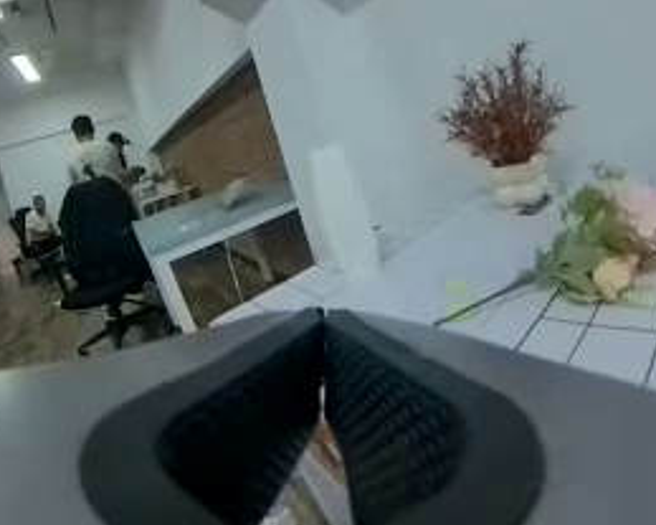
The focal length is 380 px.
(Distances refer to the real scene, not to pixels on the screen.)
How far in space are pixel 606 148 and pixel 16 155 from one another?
6363 mm

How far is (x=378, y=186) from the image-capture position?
4.004ft

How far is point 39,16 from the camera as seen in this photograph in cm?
268.2

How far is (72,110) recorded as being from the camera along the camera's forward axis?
4.58 m

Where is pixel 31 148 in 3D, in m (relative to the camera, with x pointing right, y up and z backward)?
(-4.248, 1.290, -4.505)

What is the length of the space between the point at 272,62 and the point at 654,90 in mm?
1160

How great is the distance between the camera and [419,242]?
0.67 m

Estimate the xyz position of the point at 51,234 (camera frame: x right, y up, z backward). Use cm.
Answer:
(-383.3, 13.4, -479.3)

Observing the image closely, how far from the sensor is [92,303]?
2.24 m

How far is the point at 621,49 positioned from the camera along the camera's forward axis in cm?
51.8

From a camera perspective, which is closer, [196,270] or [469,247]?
[469,247]

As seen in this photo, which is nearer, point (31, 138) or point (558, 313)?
point (558, 313)

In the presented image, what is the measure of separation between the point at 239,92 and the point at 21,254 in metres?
4.82

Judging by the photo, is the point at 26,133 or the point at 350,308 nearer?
the point at 350,308

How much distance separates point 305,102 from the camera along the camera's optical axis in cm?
114.7

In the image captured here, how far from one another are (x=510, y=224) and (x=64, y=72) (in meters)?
6.13

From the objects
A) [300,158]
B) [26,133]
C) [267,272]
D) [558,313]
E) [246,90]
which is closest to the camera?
[558,313]

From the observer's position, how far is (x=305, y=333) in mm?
111

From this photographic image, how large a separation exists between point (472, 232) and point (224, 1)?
1207mm

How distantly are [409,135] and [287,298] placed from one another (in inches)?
27.83

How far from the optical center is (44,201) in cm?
475.8

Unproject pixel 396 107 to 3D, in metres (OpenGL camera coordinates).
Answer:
(0.212, 0.457, -1.078)

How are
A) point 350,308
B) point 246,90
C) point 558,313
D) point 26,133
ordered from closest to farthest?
point 558,313
point 350,308
point 246,90
point 26,133
